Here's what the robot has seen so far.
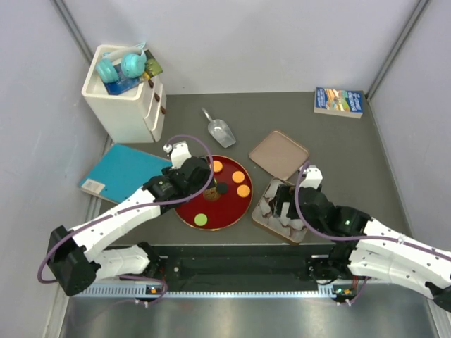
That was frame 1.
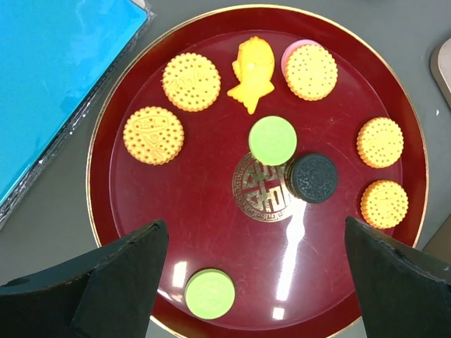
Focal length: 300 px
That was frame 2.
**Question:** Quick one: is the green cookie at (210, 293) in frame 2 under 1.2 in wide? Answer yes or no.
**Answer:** no

